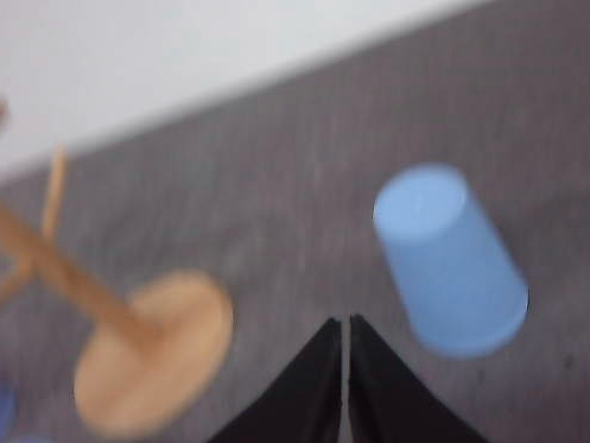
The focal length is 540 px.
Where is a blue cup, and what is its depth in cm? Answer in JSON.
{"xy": [464, 292], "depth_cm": 31.7}
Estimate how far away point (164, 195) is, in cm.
66.6
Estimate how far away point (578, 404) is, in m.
0.304
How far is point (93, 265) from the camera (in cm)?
61.6
